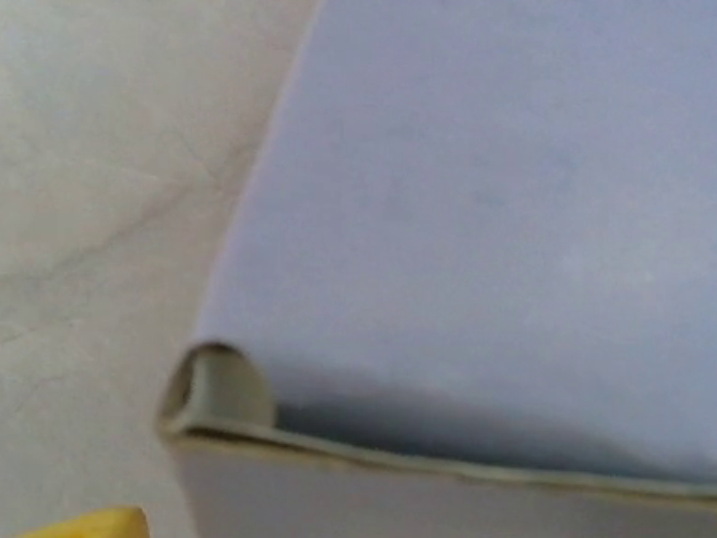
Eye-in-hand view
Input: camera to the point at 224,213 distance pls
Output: 21.6 centimetres
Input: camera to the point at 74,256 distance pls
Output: 19.7 centimetres
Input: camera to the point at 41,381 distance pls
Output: 17.6 centimetres
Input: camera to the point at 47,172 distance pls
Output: 20.9 centimetres
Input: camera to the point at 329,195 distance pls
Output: 4.0 centimetres
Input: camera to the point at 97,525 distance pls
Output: 8.3 centimetres
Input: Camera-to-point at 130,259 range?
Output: 20.0 centimetres
